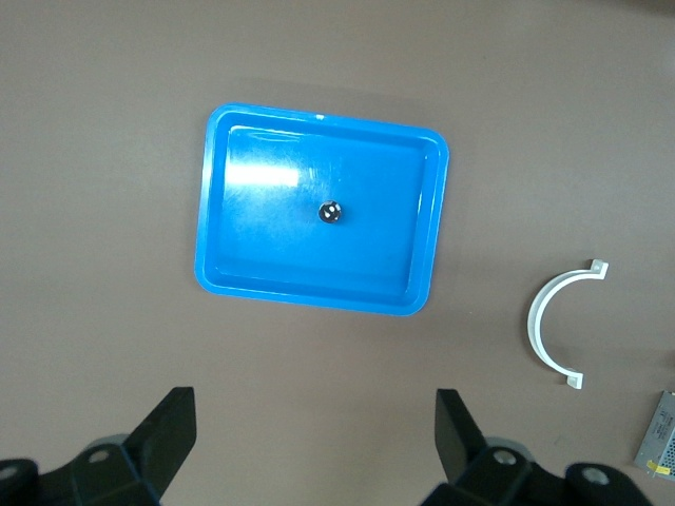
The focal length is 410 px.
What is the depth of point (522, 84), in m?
0.59
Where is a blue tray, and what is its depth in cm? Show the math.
Location: (320, 206)
Edges: (201, 195), (438, 225)
Span in the image = √((438 - 201)² + (225 - 195)²) = 239 px
Actual span ≈ 33.2 cm
Depth = focal length × actual span / span in the image = 410 × 33.2 / 239 = 57.0 cm
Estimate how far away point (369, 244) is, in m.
0.60
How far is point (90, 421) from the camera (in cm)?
61.8
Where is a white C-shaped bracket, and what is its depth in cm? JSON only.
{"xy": [598, 268], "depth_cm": 60.2}
